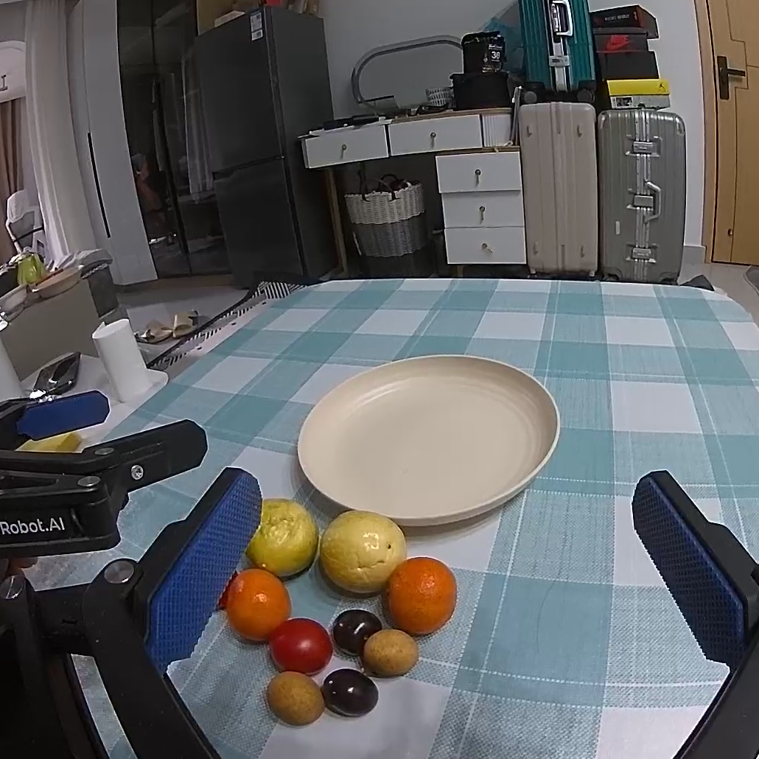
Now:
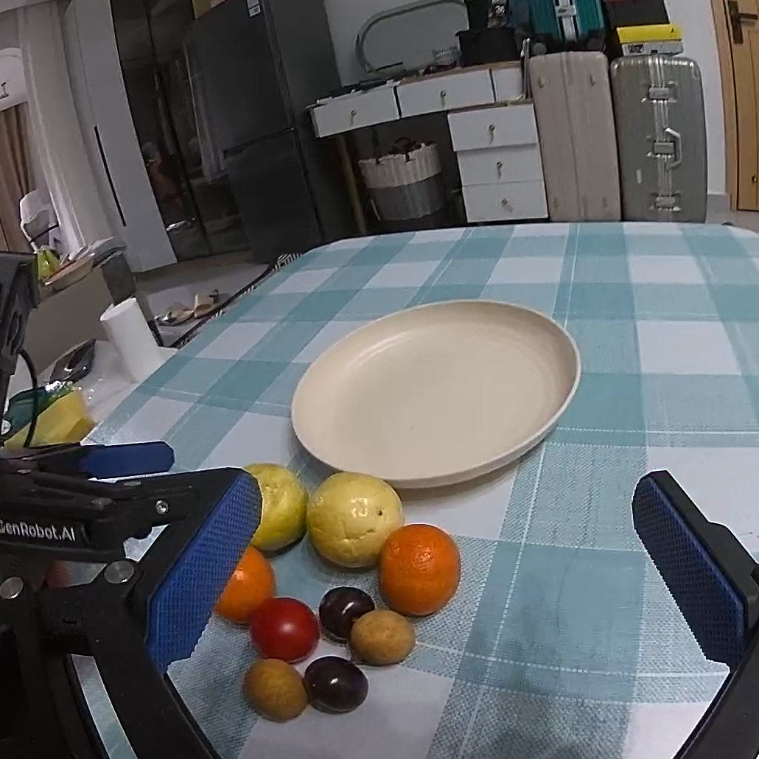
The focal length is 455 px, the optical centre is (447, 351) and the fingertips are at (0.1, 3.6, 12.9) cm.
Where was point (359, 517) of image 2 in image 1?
[371, 549]
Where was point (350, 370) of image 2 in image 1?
[349, 414]
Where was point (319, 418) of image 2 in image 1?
[323, 457]
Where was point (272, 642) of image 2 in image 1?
[290, 657]
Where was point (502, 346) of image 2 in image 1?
[489, 401]
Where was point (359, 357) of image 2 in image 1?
[358, 402]
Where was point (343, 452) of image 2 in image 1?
[346, 489]
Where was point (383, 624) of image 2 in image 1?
[392, 641]
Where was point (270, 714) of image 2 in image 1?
[289, 720]
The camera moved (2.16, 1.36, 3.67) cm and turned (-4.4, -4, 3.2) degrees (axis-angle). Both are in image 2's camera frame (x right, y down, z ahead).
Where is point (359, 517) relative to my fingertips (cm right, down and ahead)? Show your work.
Same point in image 1: (371, 549)
Lens distortion: large, but it has little effect on this depth
Corrected for the turn = (371, 549) rotated by (4.4, 4, -3.2) degrees = (415, 510)
Parallax in x = 415 − 359 = 56 px
Pixels from centre = 415 − 447 = -32 px
Depth = (focal length × move right − pixels from centre × move ahead) ÷ parallax = (455 × 2.16 − (-32) × 3.67) ÷ 56 = (982.8 − (-117.44)) ÷ 56 = 1100.24 ÷ 56 = 19.6 cm
Right of the camera ≈ -4.0 cm
Down from the camera ≈ 7.6 cm
Offset = (right, down, depth) − fingertips = (-4.0, 7.6, 19.6) − (0.1, 3.6, 12.9) = (-4.1, 4.0, 6.7) cm
If I closed now, would that point be between the fingertips? no
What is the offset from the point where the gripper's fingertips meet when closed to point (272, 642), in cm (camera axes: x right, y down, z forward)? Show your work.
Same point in image 1: (290, 657)
Lens distortion: too large to triangulate
Depth ≈ 16.3 cm
Right of the camera ≈ -7.9 cm
Down from the camera ≈ 13.2 cm
Offset = (right, down, depth) − fingertips = (-7.9, 13.2, 16.3) − (0.1, 3.6, 12.9) = (-8.0, 9.6, 3.4) cm
If I closed now, would that point be between the fingertips? no
